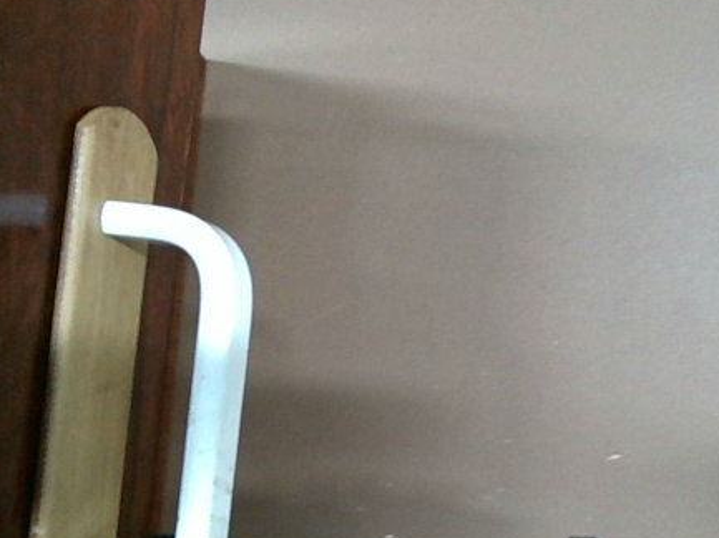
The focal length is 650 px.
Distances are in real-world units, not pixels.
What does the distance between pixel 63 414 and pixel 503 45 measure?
0.23 m

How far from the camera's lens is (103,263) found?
151mm

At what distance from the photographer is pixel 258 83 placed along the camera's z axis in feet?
1.00

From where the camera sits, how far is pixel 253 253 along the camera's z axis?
0.974ft

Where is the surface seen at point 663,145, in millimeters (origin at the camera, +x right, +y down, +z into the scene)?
(124, -51, 257)

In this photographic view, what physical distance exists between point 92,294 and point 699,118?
234mm

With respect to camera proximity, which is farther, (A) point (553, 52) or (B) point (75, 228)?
(A) point (553, 52)

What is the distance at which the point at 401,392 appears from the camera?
0.27 m

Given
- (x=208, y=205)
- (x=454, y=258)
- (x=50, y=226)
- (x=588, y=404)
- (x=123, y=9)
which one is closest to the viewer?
(x=50, y=226)

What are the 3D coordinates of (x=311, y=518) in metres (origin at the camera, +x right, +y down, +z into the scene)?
(-0.021, 0.110, 0.277)

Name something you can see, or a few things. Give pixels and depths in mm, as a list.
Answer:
- white handle (213, 422): 135 mm

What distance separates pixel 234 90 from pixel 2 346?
20.4cm

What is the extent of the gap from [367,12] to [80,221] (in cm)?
19.4

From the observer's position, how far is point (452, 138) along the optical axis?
0.28 meters

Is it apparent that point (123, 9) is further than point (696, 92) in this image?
No

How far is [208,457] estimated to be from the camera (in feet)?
0.44

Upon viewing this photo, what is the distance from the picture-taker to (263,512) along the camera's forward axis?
0.28m

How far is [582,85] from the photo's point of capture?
0.27 m
